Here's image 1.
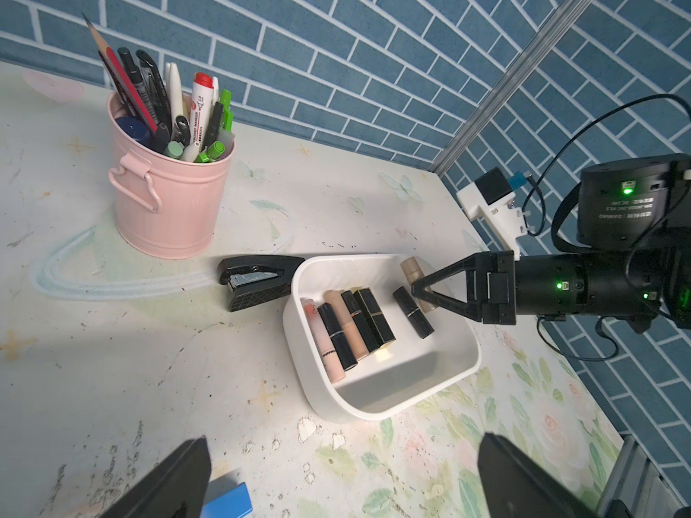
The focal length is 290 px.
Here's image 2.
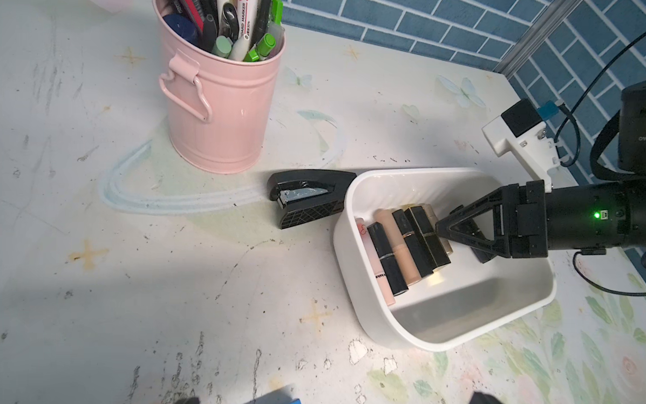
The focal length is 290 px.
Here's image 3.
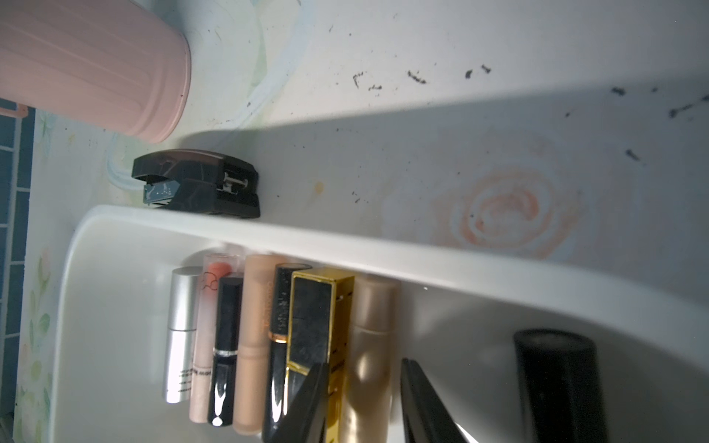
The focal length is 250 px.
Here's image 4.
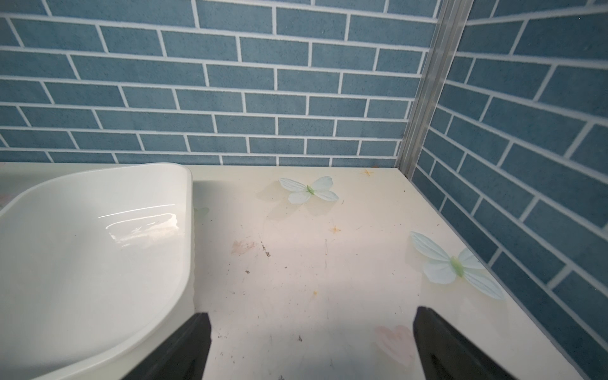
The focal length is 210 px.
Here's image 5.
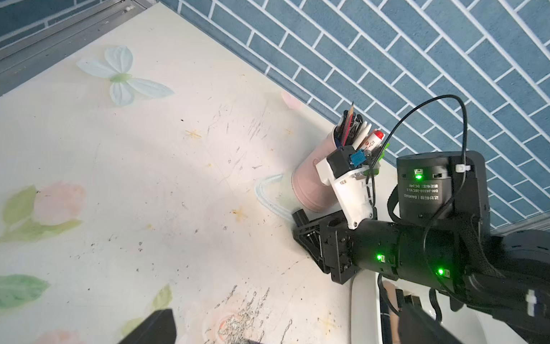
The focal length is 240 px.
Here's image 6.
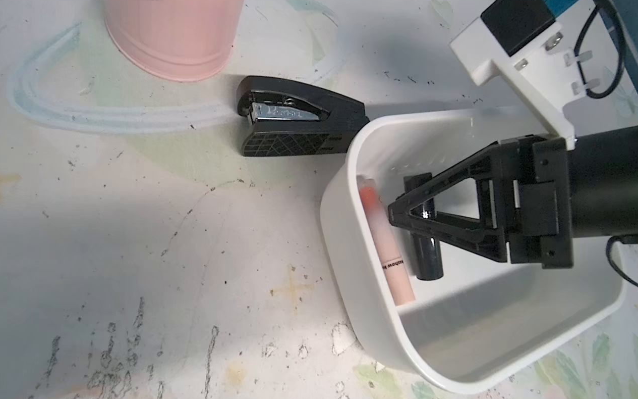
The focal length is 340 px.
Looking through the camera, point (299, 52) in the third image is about 14.7 cm away.
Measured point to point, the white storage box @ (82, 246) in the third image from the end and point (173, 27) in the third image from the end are 33.8 cm apart.
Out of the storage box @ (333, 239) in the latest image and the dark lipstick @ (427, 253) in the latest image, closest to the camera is the storage box.
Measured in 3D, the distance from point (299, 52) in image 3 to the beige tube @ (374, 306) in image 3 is 14.1 cm.
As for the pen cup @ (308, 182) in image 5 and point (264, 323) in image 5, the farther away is the pen cup @ (308, 182) in image 5.
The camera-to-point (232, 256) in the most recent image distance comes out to 22.1 cm.
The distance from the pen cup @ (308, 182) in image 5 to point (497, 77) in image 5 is 45.0 cm.
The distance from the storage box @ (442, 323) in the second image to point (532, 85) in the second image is 67.7 cm.
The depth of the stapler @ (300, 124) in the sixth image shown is 24.6 cm.
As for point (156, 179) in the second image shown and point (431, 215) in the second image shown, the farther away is point (431, 215) in the second image shown.
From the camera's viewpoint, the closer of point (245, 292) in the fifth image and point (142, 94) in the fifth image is point (245, 292) in the fifth image.
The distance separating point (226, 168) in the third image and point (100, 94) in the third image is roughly 11.1 cm.
